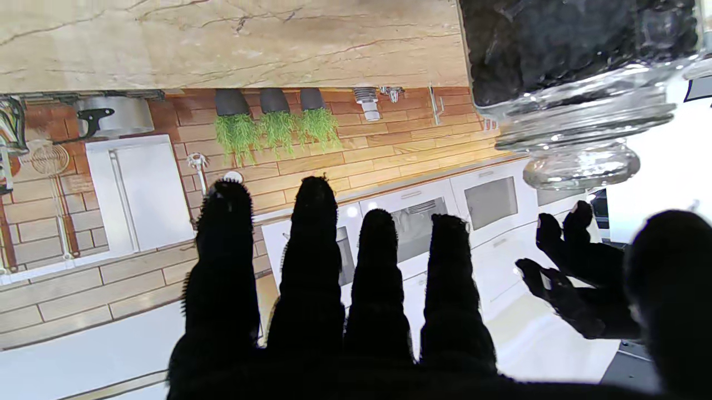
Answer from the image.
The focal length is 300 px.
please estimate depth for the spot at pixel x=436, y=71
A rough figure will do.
About 555 millimeters
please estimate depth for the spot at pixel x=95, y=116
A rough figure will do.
About 458 millimeters
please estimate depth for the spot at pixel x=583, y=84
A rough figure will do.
About 154 millimeters
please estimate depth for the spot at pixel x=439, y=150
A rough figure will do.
About 817 millimeters
